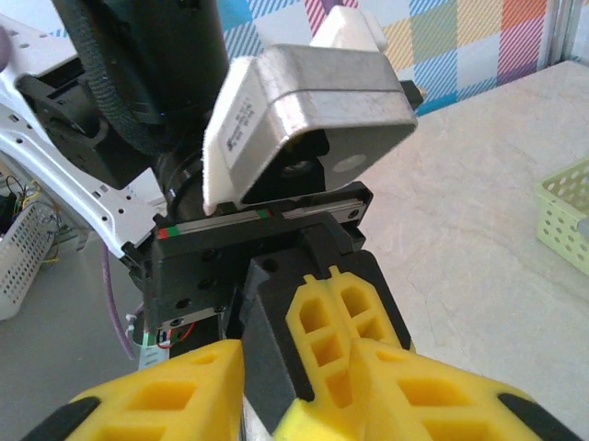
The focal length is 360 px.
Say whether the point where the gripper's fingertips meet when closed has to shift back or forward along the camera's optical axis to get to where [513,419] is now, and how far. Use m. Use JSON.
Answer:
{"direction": "back", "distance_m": 0.037}

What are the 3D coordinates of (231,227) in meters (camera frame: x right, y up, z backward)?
(-0.020, -0.002, -0.124)

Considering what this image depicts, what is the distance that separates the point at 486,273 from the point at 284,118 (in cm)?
41.7

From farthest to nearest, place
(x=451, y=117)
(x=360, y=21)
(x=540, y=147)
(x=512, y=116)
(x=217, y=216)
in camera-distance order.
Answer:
(x=451, y=117)
(x=512, y=116)
(x=540, y=147)
(x=217, y=216)
(x=360, y=21)

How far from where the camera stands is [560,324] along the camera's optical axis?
0.353 meters

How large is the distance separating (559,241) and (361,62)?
0.413 m

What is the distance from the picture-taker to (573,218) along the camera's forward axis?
34.0cm

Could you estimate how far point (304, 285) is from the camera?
12.0 centimetres

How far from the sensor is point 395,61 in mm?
676

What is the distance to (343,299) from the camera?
0.128 meters

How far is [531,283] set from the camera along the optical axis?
391 millimetres

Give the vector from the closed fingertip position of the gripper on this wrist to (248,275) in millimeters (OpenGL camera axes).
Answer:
(-16, 16, -36)

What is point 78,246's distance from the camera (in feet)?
2.363

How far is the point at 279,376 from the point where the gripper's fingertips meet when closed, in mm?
21

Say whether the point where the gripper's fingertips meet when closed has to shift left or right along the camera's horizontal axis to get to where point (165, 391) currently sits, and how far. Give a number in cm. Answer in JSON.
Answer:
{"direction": "left", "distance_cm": 2.7}

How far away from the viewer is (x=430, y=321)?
1.301ft

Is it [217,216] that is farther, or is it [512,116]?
[512,116]

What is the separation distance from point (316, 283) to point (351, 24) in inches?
3.28

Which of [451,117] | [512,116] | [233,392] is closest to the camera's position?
[233,392]

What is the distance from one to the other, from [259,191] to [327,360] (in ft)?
0.198

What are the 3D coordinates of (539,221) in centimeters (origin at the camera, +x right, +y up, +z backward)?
(28.3, 0.0, -40.6)

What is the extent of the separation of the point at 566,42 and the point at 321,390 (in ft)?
2.894

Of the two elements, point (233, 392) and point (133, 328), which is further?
point (133, 328)

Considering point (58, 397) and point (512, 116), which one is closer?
point (58, 397)

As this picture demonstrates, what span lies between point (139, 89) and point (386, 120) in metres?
0.107

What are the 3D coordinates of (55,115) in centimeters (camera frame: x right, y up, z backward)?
(-13.6, 6.2, -20.7)

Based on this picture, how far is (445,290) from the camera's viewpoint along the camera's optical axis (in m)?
0.416
